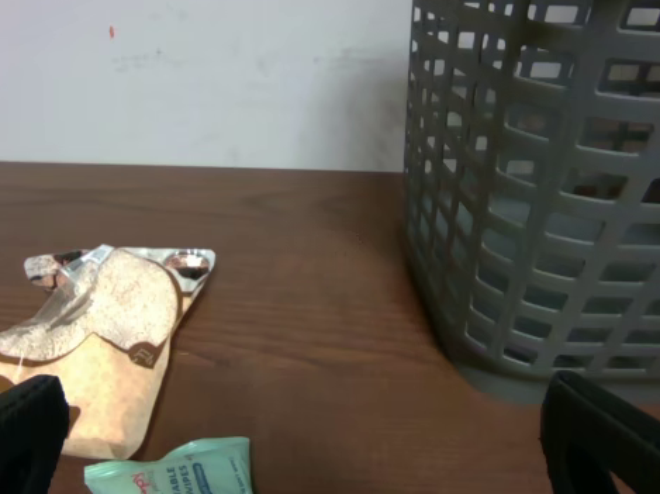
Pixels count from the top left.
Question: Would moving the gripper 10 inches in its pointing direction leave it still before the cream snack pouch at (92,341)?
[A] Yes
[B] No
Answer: B

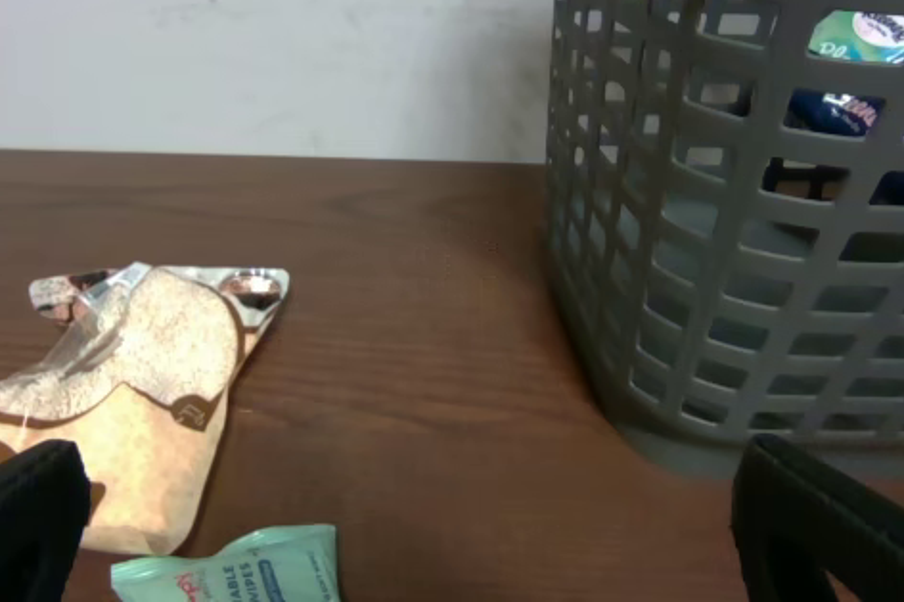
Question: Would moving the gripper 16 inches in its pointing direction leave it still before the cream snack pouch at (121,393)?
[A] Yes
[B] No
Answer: B

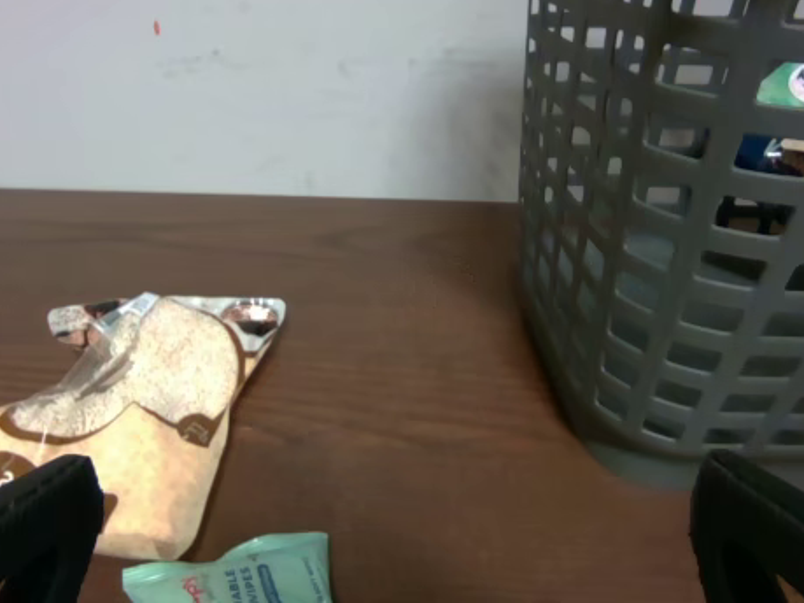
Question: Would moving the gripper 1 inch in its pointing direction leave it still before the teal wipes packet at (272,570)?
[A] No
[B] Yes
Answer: B

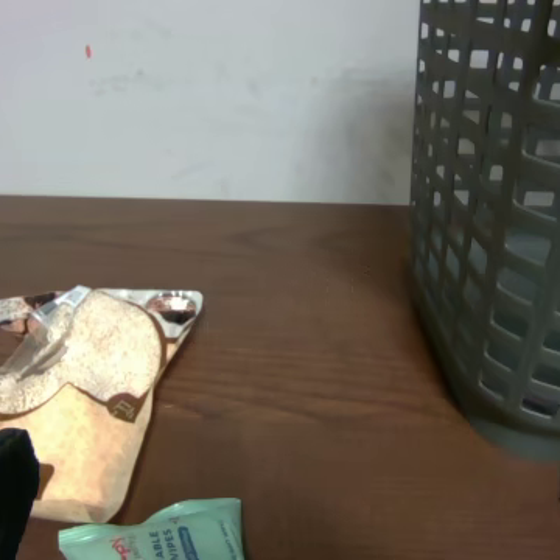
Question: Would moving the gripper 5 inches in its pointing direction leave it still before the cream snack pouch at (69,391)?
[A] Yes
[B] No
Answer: A

